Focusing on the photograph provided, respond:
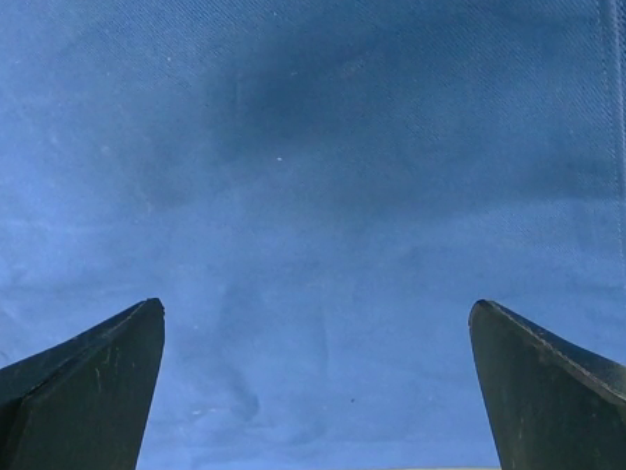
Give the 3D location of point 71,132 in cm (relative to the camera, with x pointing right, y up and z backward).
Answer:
(-6.9, 3.0, -15.9)

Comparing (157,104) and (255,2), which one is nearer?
(255,2)

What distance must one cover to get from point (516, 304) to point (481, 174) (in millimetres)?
64

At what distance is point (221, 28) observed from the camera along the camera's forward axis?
13.2 cm

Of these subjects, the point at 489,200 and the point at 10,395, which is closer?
the point at 10,395

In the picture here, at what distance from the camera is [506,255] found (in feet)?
0.585

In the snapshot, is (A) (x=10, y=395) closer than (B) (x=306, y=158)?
Yes

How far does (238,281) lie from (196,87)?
80 millimetres

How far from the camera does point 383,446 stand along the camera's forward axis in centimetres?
29.5

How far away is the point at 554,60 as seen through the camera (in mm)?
128

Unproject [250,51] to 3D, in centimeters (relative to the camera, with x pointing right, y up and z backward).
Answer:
(-1.5, 4.5, -13.5)

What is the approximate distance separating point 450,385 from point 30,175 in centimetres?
18.7

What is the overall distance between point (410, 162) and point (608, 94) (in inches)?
2.04

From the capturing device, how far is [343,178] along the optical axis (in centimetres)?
16.0

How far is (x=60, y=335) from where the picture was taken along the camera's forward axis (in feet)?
0.810

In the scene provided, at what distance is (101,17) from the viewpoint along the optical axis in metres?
0.135

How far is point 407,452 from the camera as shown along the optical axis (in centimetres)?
29.5

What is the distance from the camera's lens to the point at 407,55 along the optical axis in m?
0.132

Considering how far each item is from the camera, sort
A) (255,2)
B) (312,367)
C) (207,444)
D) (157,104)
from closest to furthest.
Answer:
(255,2) → (157,104) → (312,367) → (207,444)

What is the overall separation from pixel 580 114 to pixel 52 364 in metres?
0.132

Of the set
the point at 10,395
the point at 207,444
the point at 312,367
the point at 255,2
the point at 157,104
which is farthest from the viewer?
the point at 207,444

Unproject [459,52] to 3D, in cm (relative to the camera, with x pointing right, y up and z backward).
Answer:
(3.5, 4.3, -13.0)

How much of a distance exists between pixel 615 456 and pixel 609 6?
0.311 ft
